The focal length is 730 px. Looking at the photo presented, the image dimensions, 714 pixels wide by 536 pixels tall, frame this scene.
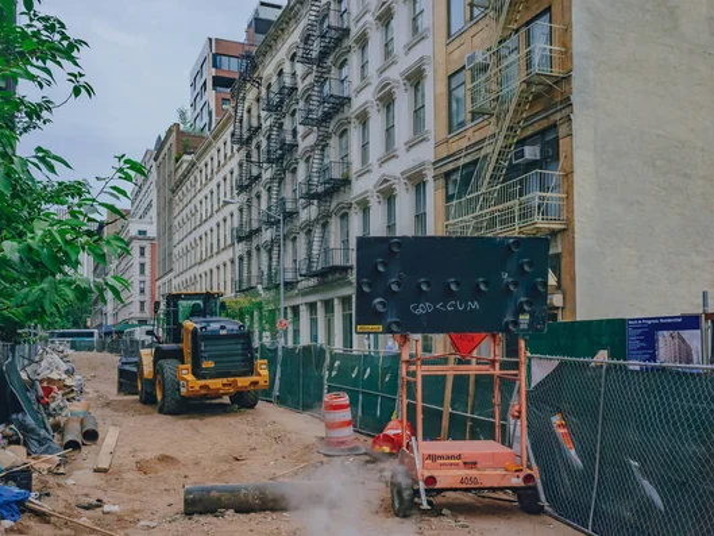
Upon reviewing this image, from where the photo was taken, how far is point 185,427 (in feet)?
52.6

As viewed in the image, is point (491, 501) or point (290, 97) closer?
point (491, 501)

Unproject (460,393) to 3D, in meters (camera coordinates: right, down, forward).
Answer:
(1.55, 1.87, 10.90)

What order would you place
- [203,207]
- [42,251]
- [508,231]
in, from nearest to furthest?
[42,251]
[508,231]
[203,207]

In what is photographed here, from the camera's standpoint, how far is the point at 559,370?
8.52 meters

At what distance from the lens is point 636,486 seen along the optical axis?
701cm

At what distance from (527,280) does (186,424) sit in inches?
420

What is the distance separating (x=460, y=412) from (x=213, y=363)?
7.96 m

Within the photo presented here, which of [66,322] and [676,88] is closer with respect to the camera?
[66,322]

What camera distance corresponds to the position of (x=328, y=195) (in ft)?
113

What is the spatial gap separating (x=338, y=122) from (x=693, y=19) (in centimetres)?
1632

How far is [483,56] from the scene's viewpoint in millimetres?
21640

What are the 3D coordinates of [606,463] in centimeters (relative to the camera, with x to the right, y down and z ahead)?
(255, 200, 749)

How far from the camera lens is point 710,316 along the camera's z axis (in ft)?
39.9

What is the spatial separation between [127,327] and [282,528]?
181ft

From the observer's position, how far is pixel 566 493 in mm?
8221

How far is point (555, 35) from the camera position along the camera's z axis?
770 inches

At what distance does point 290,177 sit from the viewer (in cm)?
4021

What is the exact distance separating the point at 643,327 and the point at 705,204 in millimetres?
8680

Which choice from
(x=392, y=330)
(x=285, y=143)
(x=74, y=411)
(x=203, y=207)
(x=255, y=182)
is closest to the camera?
(x=392, y=330)

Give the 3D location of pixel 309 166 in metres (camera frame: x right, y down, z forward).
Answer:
(-2.39, -5.11, 36.67)

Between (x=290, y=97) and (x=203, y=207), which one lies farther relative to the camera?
(x=203, y=207)

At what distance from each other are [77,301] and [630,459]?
532 cm
